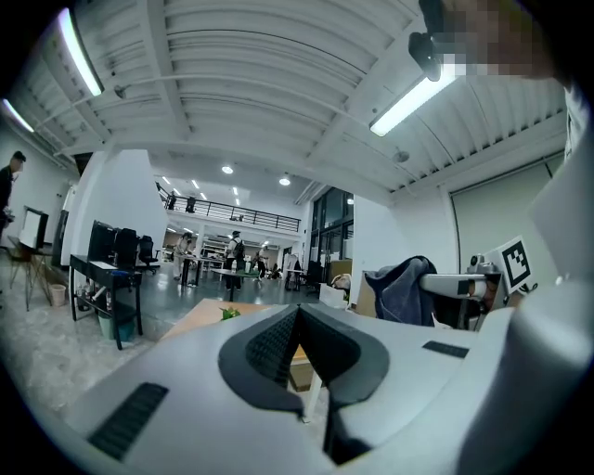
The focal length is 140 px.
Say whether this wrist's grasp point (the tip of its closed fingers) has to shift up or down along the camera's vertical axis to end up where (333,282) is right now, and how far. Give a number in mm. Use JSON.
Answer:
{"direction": "down", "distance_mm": 1373}

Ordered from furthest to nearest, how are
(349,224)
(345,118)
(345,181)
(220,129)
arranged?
(349,224) → (345,181) → (220,129) → (345,118)

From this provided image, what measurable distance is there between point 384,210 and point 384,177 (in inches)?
37.79

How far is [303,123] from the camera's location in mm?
1477

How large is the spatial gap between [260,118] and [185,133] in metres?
1.14

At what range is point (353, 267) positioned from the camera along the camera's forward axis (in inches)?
143.17

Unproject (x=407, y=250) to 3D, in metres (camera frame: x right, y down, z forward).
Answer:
(2.121, 0.268, 2.277)

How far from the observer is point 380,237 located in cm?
300.8

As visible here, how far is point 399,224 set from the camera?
254.3 centimetres

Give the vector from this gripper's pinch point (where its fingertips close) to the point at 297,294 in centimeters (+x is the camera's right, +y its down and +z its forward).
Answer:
(-0.5, 191.8, 439.6)

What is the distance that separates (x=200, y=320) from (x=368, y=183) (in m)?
3.16

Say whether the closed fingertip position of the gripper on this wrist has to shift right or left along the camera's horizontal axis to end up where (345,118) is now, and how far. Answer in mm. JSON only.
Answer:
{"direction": "right", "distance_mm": 500}

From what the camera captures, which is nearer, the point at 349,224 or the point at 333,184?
the point at 333,184

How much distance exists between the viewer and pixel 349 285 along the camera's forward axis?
3.63 m

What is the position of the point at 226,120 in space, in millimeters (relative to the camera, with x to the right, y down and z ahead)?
(-930, -1538, 1419)

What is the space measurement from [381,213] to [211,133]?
3734 mm

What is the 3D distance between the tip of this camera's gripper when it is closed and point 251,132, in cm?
223.5

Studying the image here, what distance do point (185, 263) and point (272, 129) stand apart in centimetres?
383.4

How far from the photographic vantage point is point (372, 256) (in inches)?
122.75

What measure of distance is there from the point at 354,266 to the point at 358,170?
2.48 metres

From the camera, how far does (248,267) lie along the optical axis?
246.3 centimetres

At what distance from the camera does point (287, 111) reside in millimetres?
1311

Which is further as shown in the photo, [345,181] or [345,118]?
[345,181]

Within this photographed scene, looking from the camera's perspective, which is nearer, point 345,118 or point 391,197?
point 345,118

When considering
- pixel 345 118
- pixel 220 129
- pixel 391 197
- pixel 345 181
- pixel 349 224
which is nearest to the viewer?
pixel 345 118

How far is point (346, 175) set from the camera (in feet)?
7.51

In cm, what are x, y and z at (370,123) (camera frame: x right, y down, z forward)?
(71.0, -109.0, 104.7)
